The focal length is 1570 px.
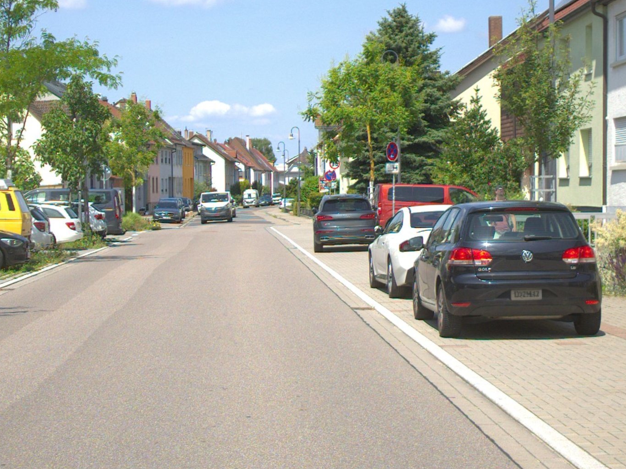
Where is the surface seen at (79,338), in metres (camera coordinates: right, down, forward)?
(-2.57, 1.14, 17.19)

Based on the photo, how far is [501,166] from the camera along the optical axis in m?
58.5

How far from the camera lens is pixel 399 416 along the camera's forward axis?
1109 centimetres

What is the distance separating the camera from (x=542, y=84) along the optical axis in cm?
2211

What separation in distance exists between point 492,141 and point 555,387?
48667 millimetres

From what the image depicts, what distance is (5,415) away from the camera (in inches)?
434

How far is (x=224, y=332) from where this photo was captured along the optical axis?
17.9m

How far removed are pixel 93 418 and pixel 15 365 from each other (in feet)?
12.7

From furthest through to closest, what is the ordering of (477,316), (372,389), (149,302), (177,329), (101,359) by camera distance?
(149,302) > (177,329) > (477,316) > (101,359) > (372,389)

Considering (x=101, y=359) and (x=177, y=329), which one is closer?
(x=101, y=359)

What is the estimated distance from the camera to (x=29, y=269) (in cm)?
3334

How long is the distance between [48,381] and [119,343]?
3.48 m

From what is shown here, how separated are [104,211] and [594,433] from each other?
151 ft

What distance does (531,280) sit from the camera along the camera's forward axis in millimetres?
16578

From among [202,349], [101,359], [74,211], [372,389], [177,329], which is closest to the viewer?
[372,389]

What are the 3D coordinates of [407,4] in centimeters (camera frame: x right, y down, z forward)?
(481, -1159, 7964)

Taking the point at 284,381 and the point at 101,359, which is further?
the point at 101,359

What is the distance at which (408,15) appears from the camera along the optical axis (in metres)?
79.4

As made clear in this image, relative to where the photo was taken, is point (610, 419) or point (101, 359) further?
point (101, 359)

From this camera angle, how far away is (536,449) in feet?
31.6

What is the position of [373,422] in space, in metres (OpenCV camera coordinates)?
(0.42, 1.29, 10.86)

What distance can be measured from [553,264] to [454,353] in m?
1.75

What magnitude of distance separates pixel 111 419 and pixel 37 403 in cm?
106
